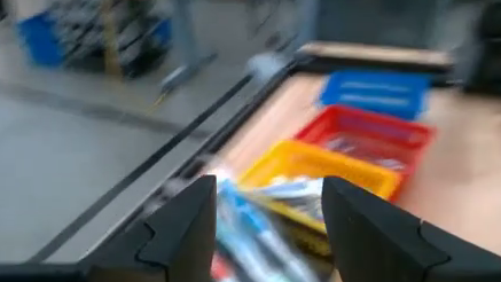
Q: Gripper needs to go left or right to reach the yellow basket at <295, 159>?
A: right
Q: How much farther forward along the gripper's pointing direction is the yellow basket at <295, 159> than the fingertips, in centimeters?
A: 35.0
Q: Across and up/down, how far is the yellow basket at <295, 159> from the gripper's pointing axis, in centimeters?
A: right by 6.3, down by 14.7
